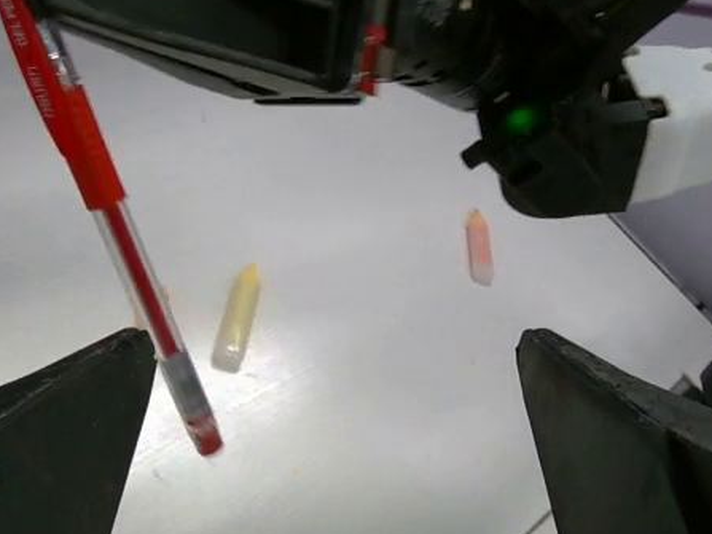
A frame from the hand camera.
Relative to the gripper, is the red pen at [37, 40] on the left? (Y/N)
Y.

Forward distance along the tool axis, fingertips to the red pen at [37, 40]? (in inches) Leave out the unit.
1.6

